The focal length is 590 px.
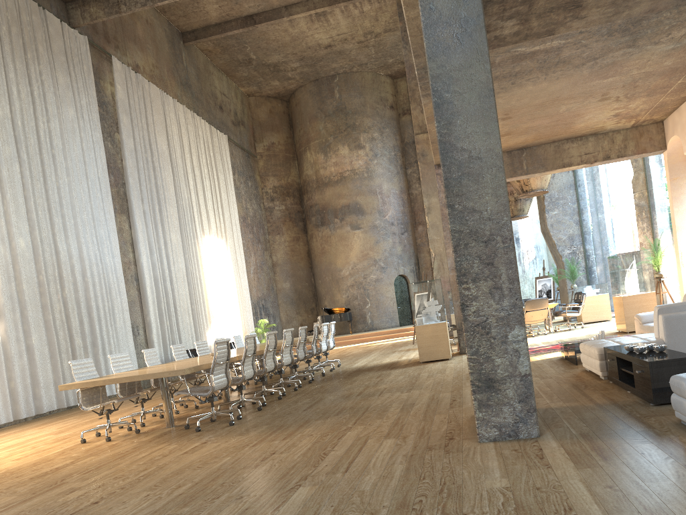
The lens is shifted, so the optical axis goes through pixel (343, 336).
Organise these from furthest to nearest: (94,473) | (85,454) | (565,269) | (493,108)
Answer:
1. (565,269)
2. (85,454)
3. (94,473)
4. (493,108)

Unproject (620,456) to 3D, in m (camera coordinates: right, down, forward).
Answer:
(1.67, 0.72, 3.56)

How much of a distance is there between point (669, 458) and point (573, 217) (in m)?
15.5

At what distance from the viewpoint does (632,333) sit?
36.7 ft

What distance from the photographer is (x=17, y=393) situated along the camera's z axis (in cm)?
1056

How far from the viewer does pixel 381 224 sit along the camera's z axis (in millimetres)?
25820

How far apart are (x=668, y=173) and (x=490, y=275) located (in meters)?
8.81

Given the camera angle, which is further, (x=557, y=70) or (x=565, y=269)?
(x=565, y=269)

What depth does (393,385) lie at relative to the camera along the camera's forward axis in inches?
334

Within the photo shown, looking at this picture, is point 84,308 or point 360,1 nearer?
point 84,308

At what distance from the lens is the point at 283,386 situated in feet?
32.2

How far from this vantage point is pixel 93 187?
13741 mm

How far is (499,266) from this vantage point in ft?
14.1

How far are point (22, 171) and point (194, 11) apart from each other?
1059cm

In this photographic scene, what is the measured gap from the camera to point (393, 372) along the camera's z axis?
1033cm

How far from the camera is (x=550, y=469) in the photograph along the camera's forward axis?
11.5 ft

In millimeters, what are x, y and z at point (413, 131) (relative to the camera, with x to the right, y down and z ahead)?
(3203, -9389, 26934)

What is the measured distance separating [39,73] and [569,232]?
46.9 feet

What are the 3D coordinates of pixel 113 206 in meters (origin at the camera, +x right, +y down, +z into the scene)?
(-5.75, -3.26, 14.74)

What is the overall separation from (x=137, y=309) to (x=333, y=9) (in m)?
12.6

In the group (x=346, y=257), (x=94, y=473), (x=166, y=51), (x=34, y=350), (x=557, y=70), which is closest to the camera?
(x=94, y=473)

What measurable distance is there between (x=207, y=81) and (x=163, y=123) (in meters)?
5.35

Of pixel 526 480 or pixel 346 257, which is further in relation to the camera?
pixel 346 257
